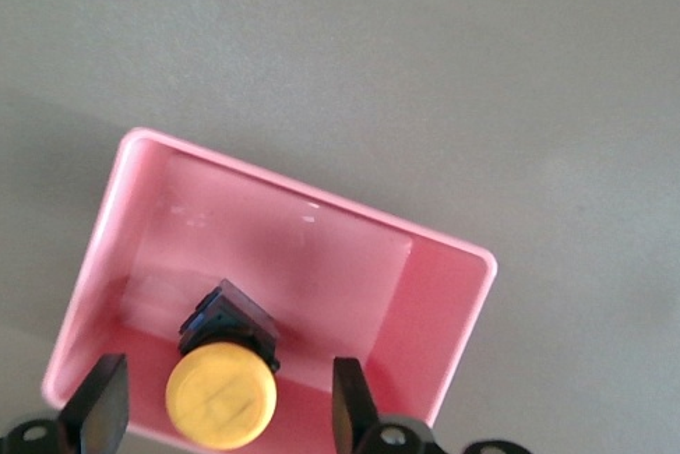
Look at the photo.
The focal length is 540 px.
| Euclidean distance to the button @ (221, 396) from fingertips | 2.9 centimeters |
